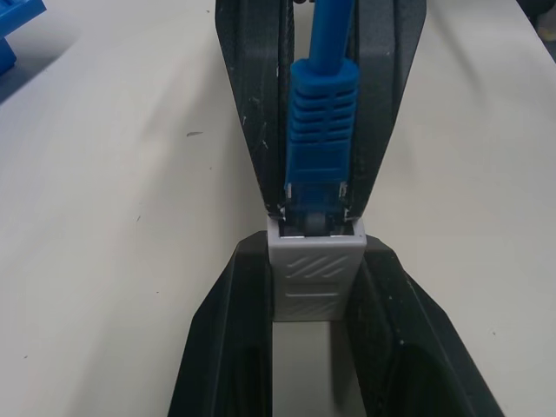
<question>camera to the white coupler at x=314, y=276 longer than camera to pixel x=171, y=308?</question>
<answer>no</answer>
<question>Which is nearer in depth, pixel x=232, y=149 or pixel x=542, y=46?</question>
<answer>pixel x=232, y=149</answer>
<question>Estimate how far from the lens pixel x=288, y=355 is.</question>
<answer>8.7 centimetres</answer>
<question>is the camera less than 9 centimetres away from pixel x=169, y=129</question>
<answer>no</answer>
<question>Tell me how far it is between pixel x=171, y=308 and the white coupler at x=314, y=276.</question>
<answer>4.7 centimetres</answer>
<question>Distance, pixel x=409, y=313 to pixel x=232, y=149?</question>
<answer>9.9 centimetres</answer>
